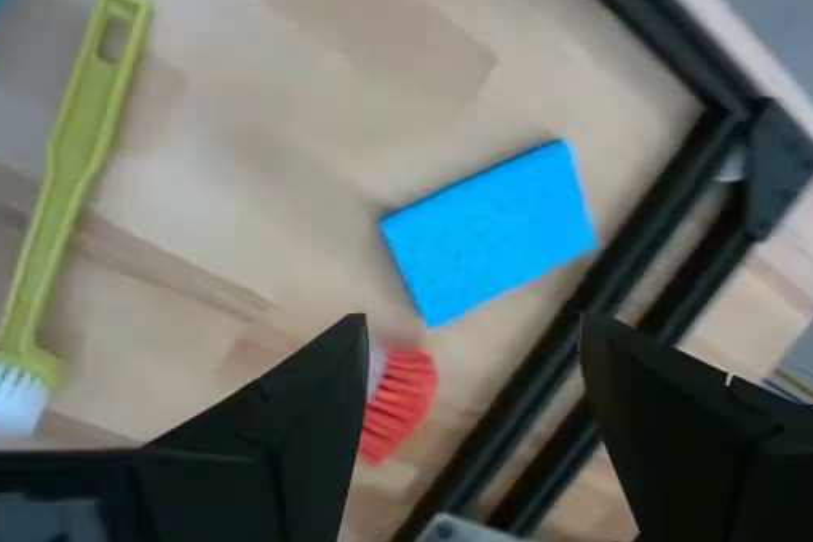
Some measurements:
Query: What does the bright blue sponge seen at 500,226 measure across (centimetres)? No need to be exact. Spell it out.
Result: six centimetres
Query: The bright blue sponge seen at 500,226, length end to end (centimetres)? No need to be exact. Spell it out.
Result: ten centimetres
